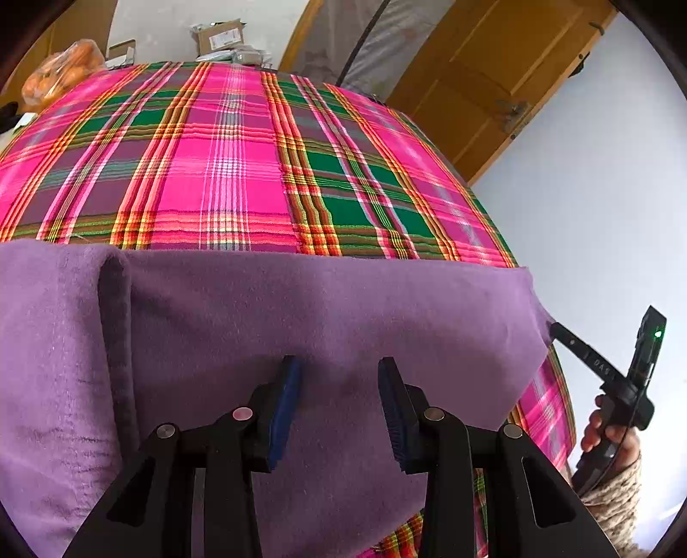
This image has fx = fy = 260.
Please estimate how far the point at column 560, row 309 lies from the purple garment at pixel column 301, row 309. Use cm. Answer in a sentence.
The actual distance between the point at column 560, row 309 and the purple garment at pixel column 301, row 309 is close to 122.8 centimetres.

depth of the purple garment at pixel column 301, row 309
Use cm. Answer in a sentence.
From the lens, the purple garment at pixel column 301, row 309 is about 13.1 centimetres away.

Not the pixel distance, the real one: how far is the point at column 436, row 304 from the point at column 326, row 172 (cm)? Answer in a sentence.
The distance of the point at column 436, row 304 from the point at column 326, row 172 is about 15.7 centimetres.

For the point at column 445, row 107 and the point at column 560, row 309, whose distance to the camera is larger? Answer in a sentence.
Seen from the camera, of the point at column 445, row 107 and the point at column 560, row 309 the further one is the point at column 445, row 107.

